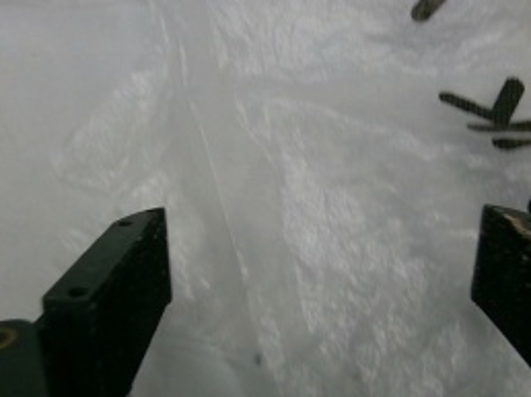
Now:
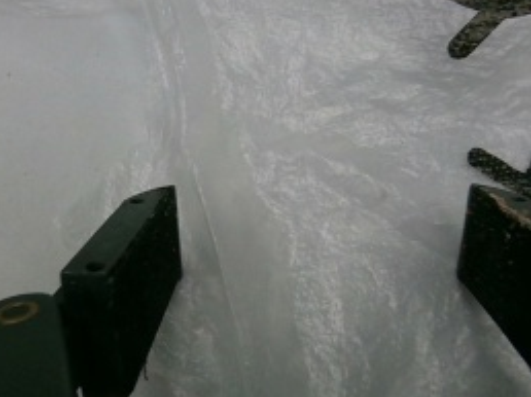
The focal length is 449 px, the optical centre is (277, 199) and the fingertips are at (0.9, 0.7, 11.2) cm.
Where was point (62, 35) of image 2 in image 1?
[82, 19]
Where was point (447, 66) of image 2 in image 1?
[411, 29]
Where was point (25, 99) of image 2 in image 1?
[51, 72]
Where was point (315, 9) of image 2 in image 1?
out of view
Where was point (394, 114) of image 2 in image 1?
[369, 71]
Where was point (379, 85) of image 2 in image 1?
[354, 46]
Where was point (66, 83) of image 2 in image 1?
[87, 57]
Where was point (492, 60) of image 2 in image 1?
[450, 23]
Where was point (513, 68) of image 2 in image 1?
[469, 30]
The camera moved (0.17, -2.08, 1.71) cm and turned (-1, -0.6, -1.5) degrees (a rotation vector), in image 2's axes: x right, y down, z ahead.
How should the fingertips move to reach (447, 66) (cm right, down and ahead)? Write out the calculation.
Match in image 1: (411, 29)
Lens distortion: small
With the camera's turn undone = (411, 29) rotated by (1, 0.6, 1.5) degrees = (422, 23)
Parallax in y = 23 - 66 = -43 px
Pixels from centre = 23 - 199 = -176 px
Depth = (focal length × move down - pixels from centre × move ahead) / parallax = (449 × (-2.08) - (-176) × 1.71) / (-43) = (-933.92 - (-300.96)) / (-43) = -632.96 / (-43) = 14.7 cm
Right of the camera = (x - centre x) × depth / focal length = (447 - 277) × 14.7 / 449 = 5.6 cm
Down from the camera = (y - centre y) × depth / focal length = (66 - 199) × 14.7 / 449 = -4.4 cm
From the fingertips = (right, down, depth) - fingertips = (5.6, -4.4, 14.7) - (0.9, 0.7, 11.2) = (4.7, -5.1, 3.5) cm
Between the fingers? no
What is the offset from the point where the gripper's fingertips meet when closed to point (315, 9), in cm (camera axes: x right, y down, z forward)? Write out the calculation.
Match in image 1: out of view, so can't triangulate
Depth ≈ 15.3 cm
Right of the camera = (x - centre x) × depth / focal length = (315 - 277) × 15.3 / 449 = 1.3 cm
Down from the camera = (y - centre y) × depth / focal length = (9 - 199) × 15.3 / 449 = -6.5 cm
From the fingertips = (right, down, depth) - fingertips = (1.3, -6.5, 15.3) - (0.9, 0.7, 11.2) = (0.4, -7.2, 4.1) cm
Between the fingers? no
